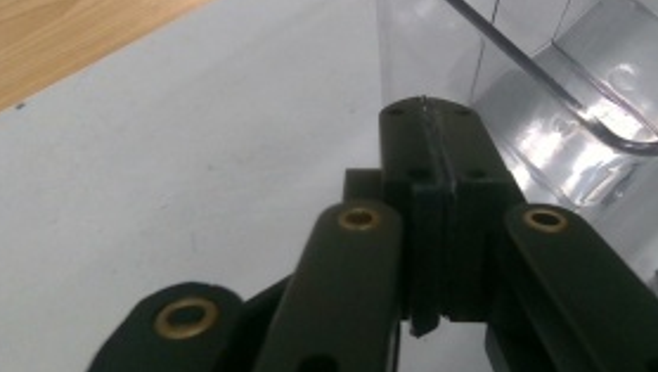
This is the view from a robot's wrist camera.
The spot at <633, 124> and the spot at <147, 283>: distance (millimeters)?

They're about 174 millimeters apart.

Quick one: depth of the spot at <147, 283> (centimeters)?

Approximately 17.2 centimeters.

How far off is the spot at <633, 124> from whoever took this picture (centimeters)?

About 17.1 centimeters from the camera.

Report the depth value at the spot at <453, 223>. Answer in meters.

Its depth is about 0.088 meters.

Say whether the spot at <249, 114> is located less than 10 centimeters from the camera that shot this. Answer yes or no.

no

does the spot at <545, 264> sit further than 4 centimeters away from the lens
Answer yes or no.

yes

